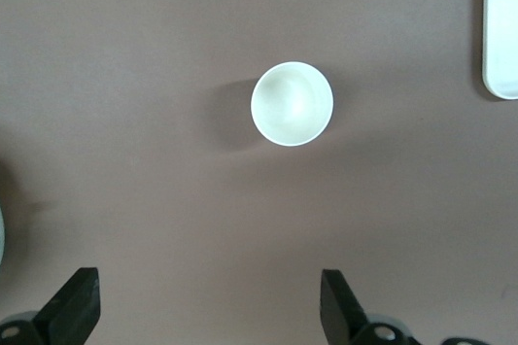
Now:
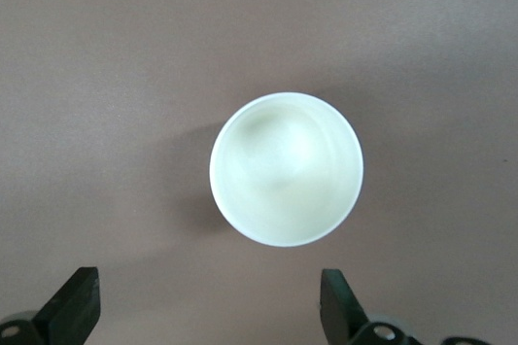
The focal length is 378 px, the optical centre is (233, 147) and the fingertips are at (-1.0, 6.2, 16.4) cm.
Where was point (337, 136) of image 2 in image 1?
[321, 92]
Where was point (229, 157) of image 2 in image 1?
[258, 102]
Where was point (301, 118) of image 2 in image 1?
[302, 80]
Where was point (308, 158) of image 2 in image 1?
[302, 107]
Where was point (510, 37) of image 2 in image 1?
[432, 43]
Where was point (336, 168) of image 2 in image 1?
[317, 112]
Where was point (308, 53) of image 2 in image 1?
[309, 41]
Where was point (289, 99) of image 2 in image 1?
[297, 67]
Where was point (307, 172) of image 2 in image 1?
[300, 114]
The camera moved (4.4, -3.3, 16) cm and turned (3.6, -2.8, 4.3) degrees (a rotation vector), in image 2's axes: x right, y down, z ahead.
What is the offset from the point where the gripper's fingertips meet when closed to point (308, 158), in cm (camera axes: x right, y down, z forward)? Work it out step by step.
Same point in image 1: (302, 107)
Lens distortion: small
With the camera's turn undone = (302, 107) rotated by (-3.6, 2.8, -4.3) degrees = (319, 125)
Parallax in y = 125 − 158 = -33 px
Pixels from centre = 125 − 147 = -22 px
Depth = (focal length × move down − pixels from centre × move ahead) / parallax = (378 × (-3.3) − (-22) × 16) / (-33) = (-1247.4 − (-352)) / (-33) = -895.4 / (-33) = 27.1 cm
Right of the camera = (x − centre x) × depth / focal length = (308 − 233) × 27.1 / 378 = 5.4 cm
Down from the camera = (y − centre y) × depth / focal length = (158 − 147) × 27.1 / 378 = 0.8 cm
Offset = (right, down, depth) − fingertips = (5.4, 0.8, 27.1) − (-1.0, 6.2, 16.4) = (6.4, -5.4, 10.7) cm
Between the fingers? no
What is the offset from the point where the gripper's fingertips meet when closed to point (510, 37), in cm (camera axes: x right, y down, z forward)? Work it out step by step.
Same point in image 1: (432, 43)
Lens distortion: small
With the camera's turn undone = (432, 43) rotated by (-3.6, 2.8, -4.3) degrees = (445, 50)
Parallax in x = 445 − 510 = -65 px
Pixels from centre = 445 − 233 = 212 px
Depth = (focal length × move right − pixels from centre × move ahead) / parallax = (378 × 4.4 − 212 × 16) / (-65) = (1663.2 − 3392) / (-65) = -1728.8 / (-65) = 26.6 cm
Right of the camera ≈ 19.8 cm
Down from the camera ≈ -7.8 cm
Offset = (right, down, depth) − fingertips = (19.8, -7.8, 26.6) − (-1.0, 6.2, 16.4) = (20.8, -14.0, 10.2) cm
Between the fingers? no
